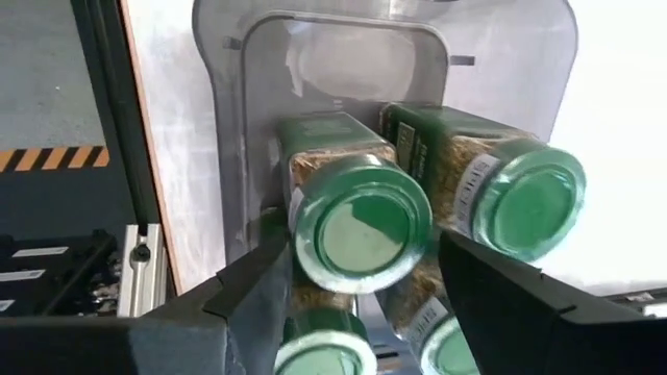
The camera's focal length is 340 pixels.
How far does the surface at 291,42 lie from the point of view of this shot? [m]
Maybe 0.186 meters.

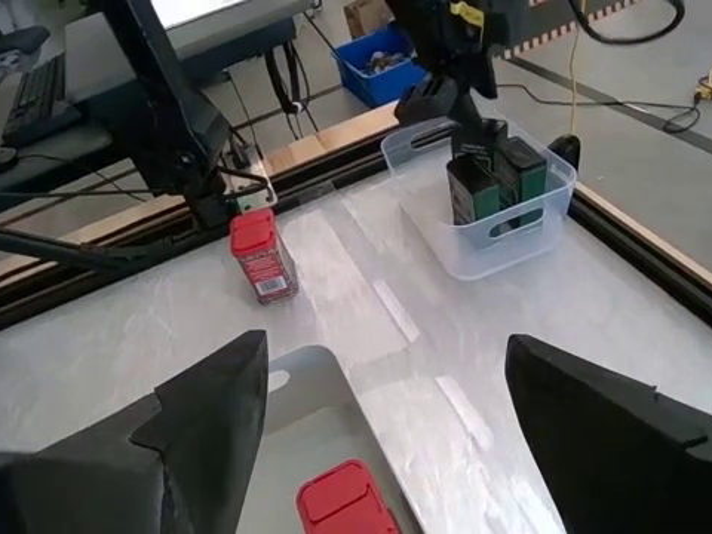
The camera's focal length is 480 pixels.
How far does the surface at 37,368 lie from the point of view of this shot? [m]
Maybe 0.550 meters.

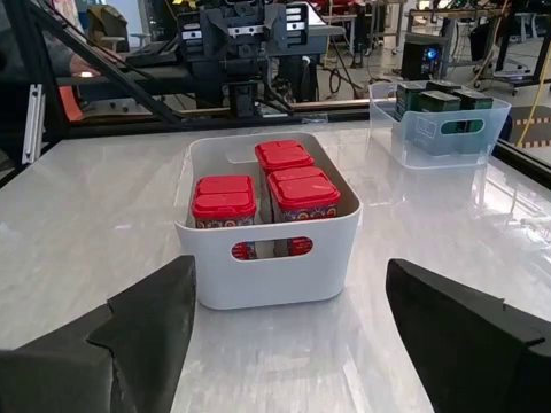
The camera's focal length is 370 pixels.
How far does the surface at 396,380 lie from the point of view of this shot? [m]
Maybe 0.235 meters.

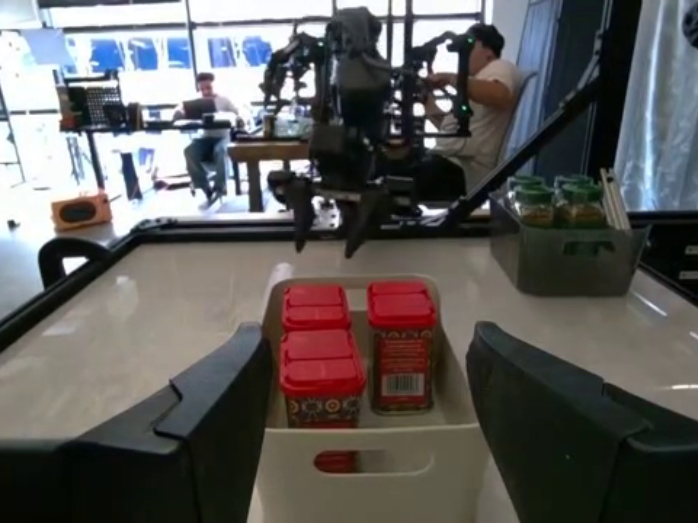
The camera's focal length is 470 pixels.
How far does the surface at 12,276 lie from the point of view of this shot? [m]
Maybe 2.489 meters.

